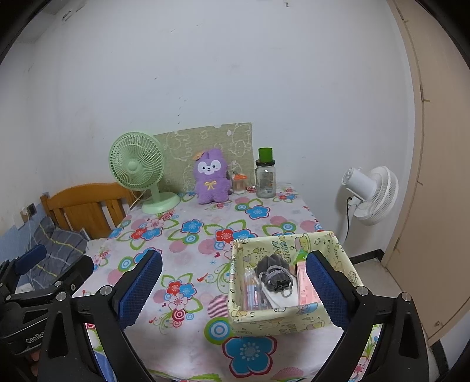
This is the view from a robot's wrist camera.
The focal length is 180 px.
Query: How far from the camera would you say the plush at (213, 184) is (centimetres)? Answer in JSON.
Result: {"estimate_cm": 67.1}
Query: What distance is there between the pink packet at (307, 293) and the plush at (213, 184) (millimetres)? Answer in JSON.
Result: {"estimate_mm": 515}
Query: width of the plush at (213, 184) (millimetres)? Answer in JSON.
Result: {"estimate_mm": 124}
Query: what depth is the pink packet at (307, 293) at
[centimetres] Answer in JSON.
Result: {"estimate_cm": 23.9}
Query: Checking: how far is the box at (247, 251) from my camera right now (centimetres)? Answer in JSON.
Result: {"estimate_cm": 33.1}
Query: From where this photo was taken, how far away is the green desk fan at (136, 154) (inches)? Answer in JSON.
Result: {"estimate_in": 20.4}
